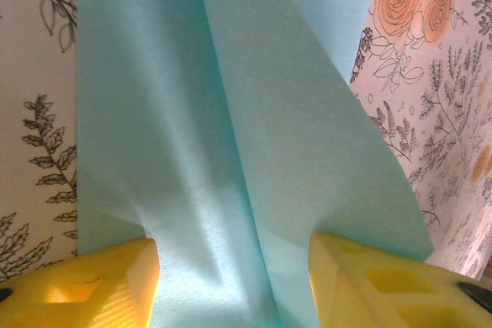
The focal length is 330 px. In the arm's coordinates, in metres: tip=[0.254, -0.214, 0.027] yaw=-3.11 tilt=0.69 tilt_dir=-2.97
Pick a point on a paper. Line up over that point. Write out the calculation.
Paper: at (231, 97)
Going straight down, the gripper lands at: (208, 231)
Offset right in the image ≈ 0.006 m
Offset up in the image ≈ 0.043 m
Image right, in the arm's axes = (cos(yaw), sin(yaw)) = (cos(-3.11), sin(-3.11)) = (-1.000, -0.032)
Image up, in the arm's axes = (-sin(yaw), cos(yaw)) = (0.032, -1.000)
Move = offset right × image right + offset up × image up = 0.006 × (-1.000, -0.032) + 0.043 × (0.032, -1.000) = (-0.005, -0.043) m
Target = tip + move = (0.254, -0.214) + (-0.005, -0.043) = (0.249, -0.257) m
Length of the move = √((-0.005)² + (-0.043)²) = 0.043 m
Lined up before moving (within 0.02 m)? 0.043 ≥ 0.02, so no
